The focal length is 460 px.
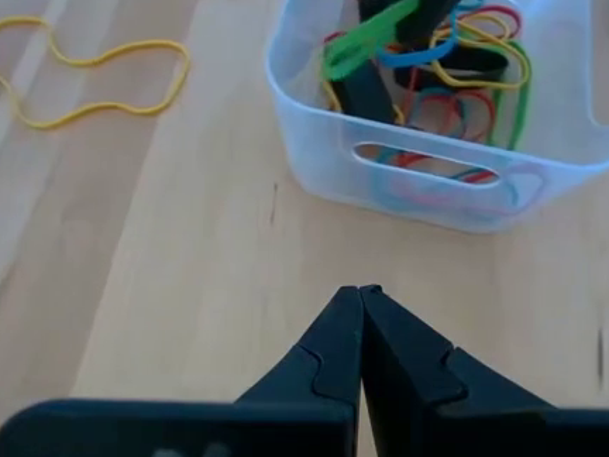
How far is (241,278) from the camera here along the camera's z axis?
0.222 m

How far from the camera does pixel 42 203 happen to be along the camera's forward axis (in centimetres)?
23.3

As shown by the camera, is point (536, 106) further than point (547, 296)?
Yes

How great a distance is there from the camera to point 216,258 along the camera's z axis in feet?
0.739

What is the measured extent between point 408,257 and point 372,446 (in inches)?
3.49

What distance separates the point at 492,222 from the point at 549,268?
0.119ft

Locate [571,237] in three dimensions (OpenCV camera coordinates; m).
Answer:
(0.138, 0.005, 0.236)

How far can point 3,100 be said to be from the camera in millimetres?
257

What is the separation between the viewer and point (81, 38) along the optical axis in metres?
0.276

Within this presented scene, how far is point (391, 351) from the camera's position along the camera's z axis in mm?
74

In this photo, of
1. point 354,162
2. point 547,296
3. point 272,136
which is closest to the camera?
point 354,162

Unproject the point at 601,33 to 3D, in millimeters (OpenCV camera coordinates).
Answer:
(191, -126, 291)

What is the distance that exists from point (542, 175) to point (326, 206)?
104 mm

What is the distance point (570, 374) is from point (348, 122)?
15.6 cm

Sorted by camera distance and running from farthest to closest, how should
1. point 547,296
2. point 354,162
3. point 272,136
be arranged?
point 272,136, point 547,296, point 354,162

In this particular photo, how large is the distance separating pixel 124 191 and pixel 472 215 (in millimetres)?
178

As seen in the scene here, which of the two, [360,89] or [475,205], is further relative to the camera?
[360,89]

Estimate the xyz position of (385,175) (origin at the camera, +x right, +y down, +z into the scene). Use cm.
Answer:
(3.5, -2.3, 19.8)

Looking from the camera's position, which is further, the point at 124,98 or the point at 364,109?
the point at 124,98

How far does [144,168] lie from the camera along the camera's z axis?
0.798 ft

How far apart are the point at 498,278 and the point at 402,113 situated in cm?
10.0

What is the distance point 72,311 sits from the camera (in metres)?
0.213

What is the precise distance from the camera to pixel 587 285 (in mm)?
226
